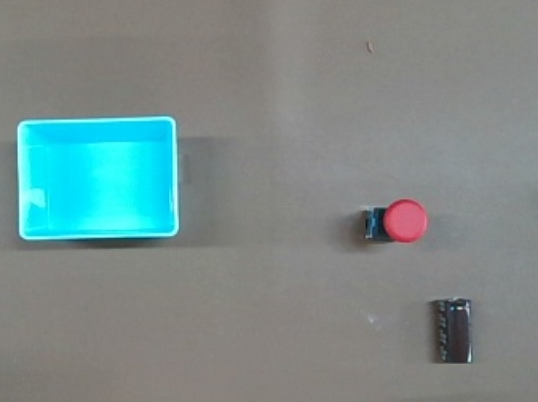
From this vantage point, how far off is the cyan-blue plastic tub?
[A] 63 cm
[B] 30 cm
A
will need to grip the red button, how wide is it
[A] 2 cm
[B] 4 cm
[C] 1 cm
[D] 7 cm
B
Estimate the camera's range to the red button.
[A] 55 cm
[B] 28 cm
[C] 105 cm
A
